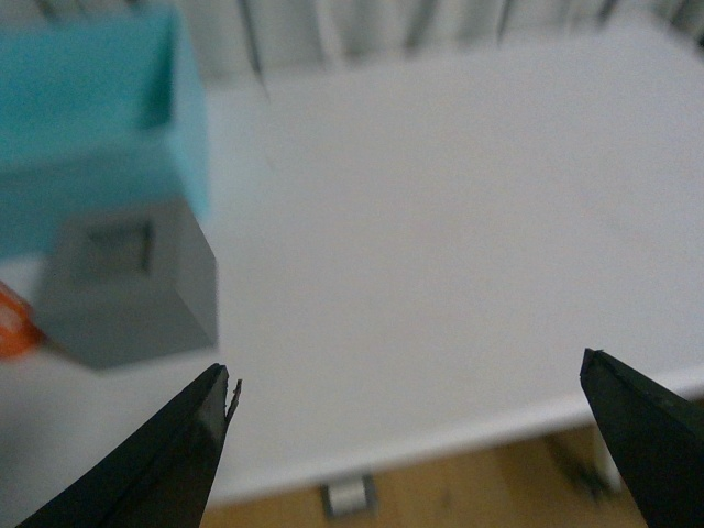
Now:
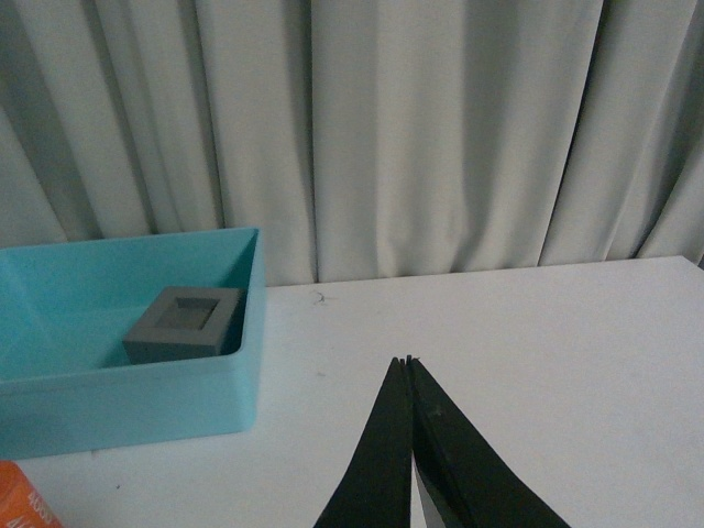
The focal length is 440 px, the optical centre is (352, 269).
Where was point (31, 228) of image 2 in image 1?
out of view
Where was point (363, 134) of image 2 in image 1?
out of view
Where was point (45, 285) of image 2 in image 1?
out of view
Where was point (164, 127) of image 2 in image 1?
out of view
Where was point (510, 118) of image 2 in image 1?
out of view
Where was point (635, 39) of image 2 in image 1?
out of view
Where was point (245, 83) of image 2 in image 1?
out of view
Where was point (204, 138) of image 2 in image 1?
out of view
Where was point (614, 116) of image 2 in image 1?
out of view
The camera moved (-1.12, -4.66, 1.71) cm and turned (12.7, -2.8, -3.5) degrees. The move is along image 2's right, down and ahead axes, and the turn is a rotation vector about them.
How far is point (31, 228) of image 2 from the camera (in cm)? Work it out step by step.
In image 1: out of view, so can't triangulate
Depth ≈ 52.9 cm
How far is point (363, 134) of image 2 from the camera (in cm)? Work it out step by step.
In image 1: out of view, so can't triangulate
Depth ≈ 49.1 cm
